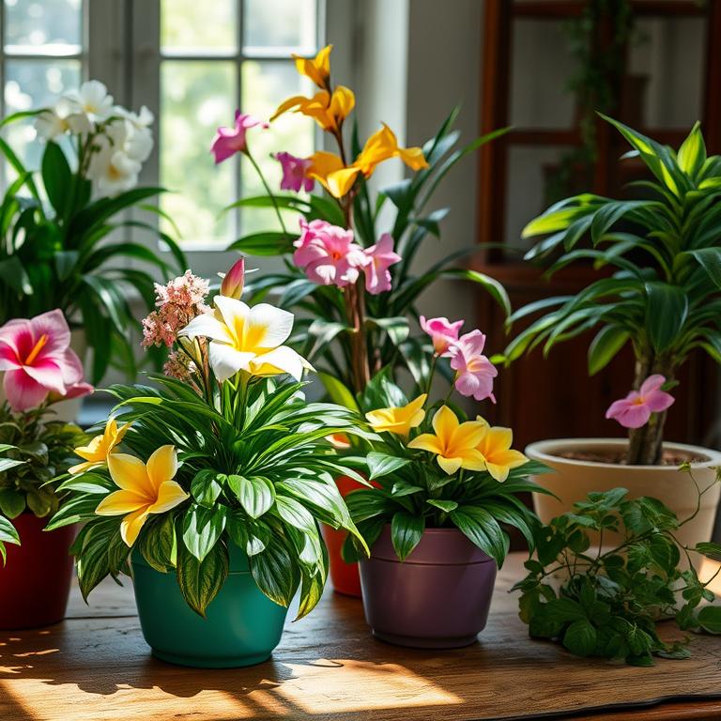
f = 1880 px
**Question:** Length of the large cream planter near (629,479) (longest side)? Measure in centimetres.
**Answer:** 21.7cm

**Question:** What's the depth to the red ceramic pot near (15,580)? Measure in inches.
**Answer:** 76.9in

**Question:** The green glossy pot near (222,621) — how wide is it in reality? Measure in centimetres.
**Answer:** 14.7cm

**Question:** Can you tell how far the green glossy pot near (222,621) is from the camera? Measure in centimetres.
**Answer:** 182.9cm

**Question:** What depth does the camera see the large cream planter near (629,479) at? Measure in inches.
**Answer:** 80.3in

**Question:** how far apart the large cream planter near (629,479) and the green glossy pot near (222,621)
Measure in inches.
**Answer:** 20.2in

